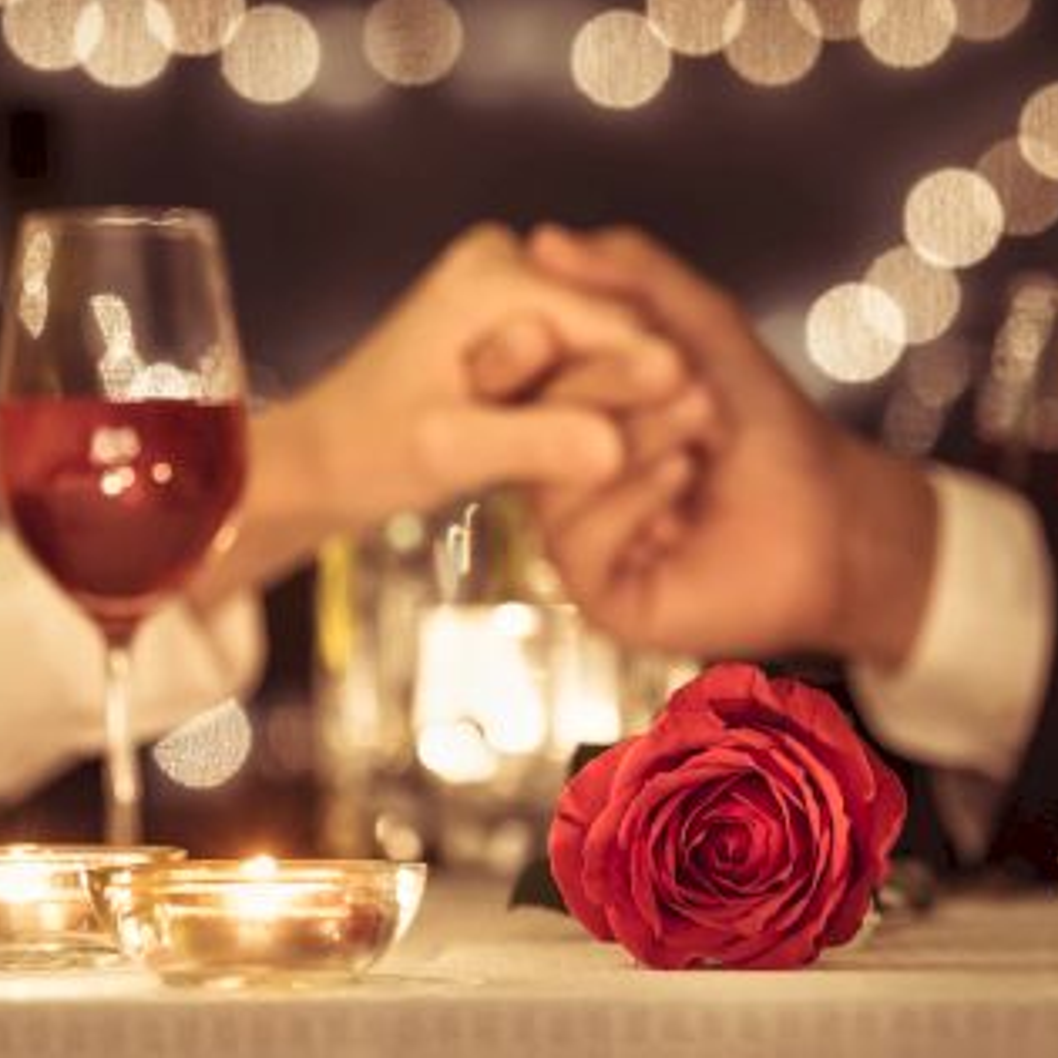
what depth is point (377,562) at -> 6.2 ft
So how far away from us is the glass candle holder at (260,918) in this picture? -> 3.7 ft
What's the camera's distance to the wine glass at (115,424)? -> 4.6 ft
